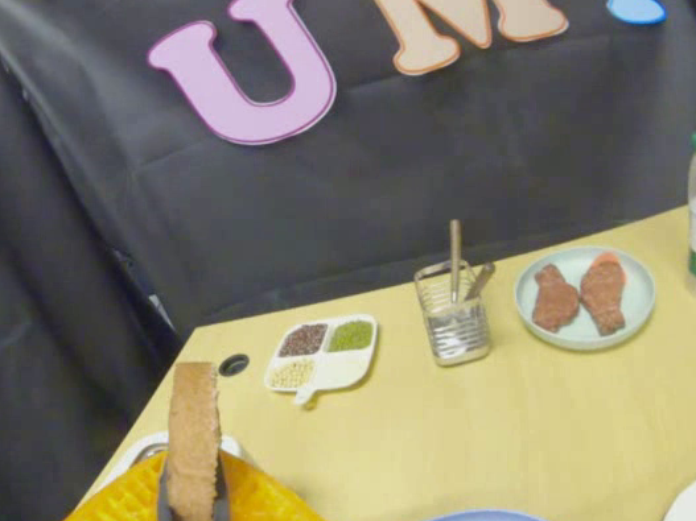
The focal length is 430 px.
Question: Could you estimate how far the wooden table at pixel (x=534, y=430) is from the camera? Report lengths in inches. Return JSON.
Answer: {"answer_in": 16.1}

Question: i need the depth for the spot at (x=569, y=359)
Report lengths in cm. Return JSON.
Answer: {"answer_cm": 47.9}

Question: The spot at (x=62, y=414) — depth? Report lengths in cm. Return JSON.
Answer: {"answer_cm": 61.0}

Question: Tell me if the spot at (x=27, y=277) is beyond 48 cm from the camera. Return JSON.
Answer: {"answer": true}

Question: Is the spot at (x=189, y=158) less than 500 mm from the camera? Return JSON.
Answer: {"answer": false}

